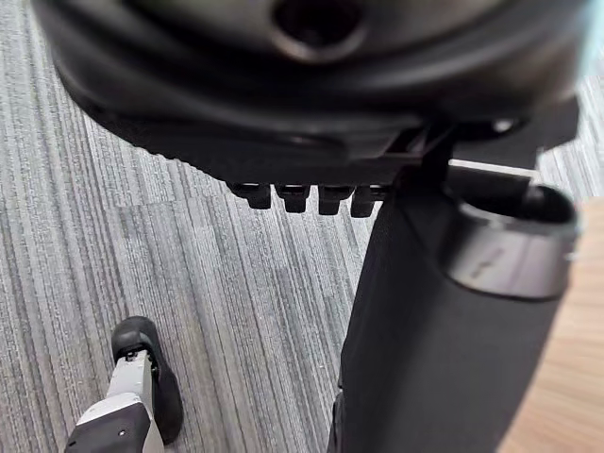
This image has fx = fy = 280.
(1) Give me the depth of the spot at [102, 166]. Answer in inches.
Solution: 17.1 inches
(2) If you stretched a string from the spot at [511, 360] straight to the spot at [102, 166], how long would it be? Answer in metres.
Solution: 0.547 metres
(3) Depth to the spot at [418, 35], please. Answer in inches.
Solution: 1.4 inches
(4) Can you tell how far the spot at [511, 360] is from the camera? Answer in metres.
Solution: 0.045 metres
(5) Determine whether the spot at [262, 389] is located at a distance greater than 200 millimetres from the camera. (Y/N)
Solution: Y
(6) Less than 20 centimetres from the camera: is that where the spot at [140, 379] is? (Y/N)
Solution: N
